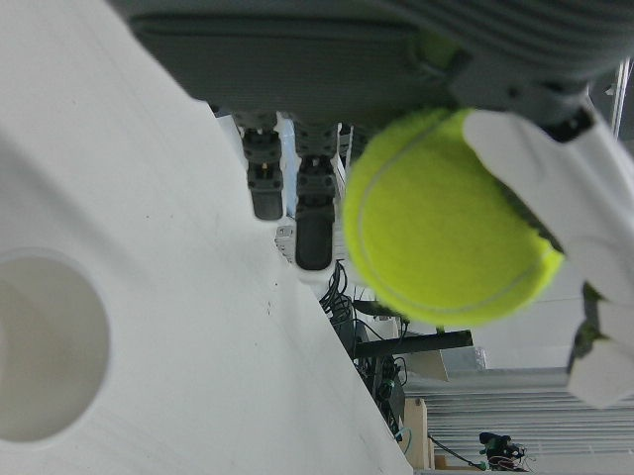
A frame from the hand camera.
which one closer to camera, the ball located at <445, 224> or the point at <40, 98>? the ball located at <445, 224>
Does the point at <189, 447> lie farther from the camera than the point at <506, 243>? yes
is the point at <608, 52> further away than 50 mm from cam yes
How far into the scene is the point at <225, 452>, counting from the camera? about 522 mm
